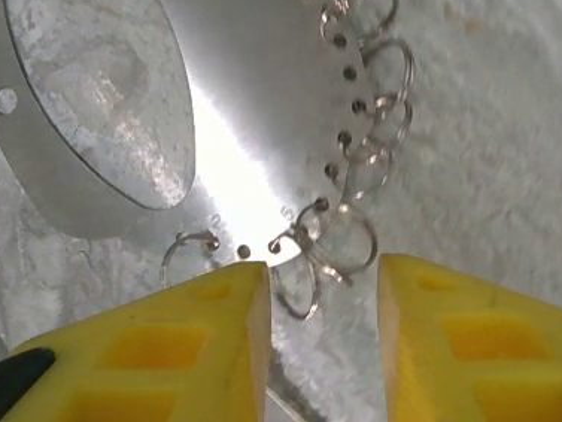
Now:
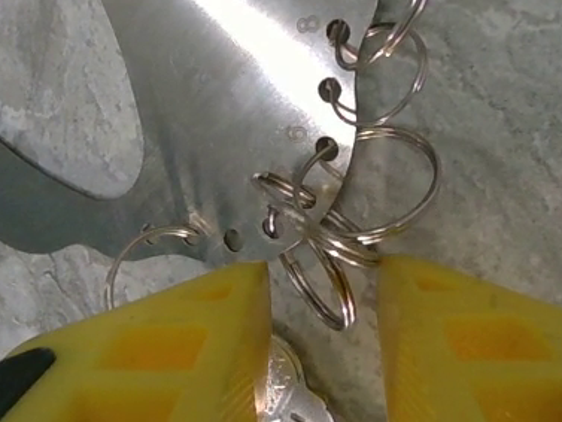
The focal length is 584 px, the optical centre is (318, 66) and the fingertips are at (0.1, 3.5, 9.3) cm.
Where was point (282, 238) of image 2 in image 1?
[281, 253]
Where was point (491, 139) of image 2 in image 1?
[411, 218]
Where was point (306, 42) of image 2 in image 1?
[323, 139]
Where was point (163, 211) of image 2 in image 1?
[194, 224]
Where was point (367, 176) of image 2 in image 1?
[341, 227]
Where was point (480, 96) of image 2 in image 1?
[410, 193]
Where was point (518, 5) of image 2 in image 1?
[441, 148]
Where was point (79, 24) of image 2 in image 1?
[160, 86]
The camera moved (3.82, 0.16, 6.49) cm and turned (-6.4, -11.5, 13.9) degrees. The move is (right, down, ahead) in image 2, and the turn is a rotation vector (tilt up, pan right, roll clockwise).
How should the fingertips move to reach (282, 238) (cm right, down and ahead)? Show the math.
Match in image 1: (281, 253)
Lens distortion: small
Corrected for the turn = (281, 253) rotated by (6.4, 11.5, -13.9) degrees = (435, 175)
Shift in x = 435 - 282 = 153 px
Pixels from centre = 435 - 318 = 117 px
Depth = (focal length × move right - pixels from centre × move ahead) / shift = (584 × 3.82 - 117 × 6.49) / 153 = (2230.88 - 759.33) / 153 = 1471.55 / 153 = 9.6 cm
Right of the camera = (x - centre x) × depth / focal length = (282 - 318) × 9.6 / 584 = -0.6 cm
Down from the camera = (y - centre y) × depth / focal length = (238 - 66) × 9.6 / 584 = 2.8 cm
Offset = (right, down, depth) - fingertips = (-0.6, 2.8, 9.6) - (0.1, 3.5, 9.3) = (-0.7, -0.7, 0.3) cm
Would closing now pinch that exact spot? maybe
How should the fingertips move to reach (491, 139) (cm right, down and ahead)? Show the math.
Match in image 1: (411, 218)
Lens distortion: small
Corrected for the turn = (411, 218) rotated by (6.4, 11.5, -13.9) degrees = (561, 115)
Shift in x = 561 - 491 = 70 px
Pixels from centre = 561 - 318 = 243 px
Depth = (focal length × move right - pixels from centre × move ahead) / shift = (584 × 3.82 - 243 × 6.49) / 70 = (2230.88 - 1577.07) / 70 = 653.81 / 70 = 9.3 cm
Right of the camera = (x - centre x) × depth / focal length = (491 - 318) × 9.3 / 584 = 2.8 cm
Down from the camera = (y - centre y) × depth / focal length = (139 - 66) × 9.3 / 584 = 1.2 cm
Offset = (right, down, depth) - fingertips = (2.8, 1.2, 9.3) - (0.1, 3.5, 9.3) = (2.7, -2.3, 0.0) cm
Would closing now pinch that exact spot? no
